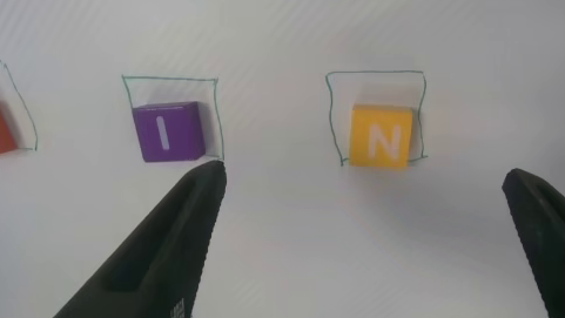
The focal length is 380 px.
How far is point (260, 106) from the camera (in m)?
0.20
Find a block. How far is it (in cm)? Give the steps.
Position in the image: (382, 123)
Endpoints: (379, 167), (382, 106)
Size in the image = sqrt((382 - 379)**2 + (167 - 106)**2) = 61 px
Physical size ~ 3.0 cm
Depth = focal length * physical size / size in the image = 380 * 3.0 / 61 = 18.7 cm
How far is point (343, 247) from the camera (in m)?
0.23
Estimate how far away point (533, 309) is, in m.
0.23
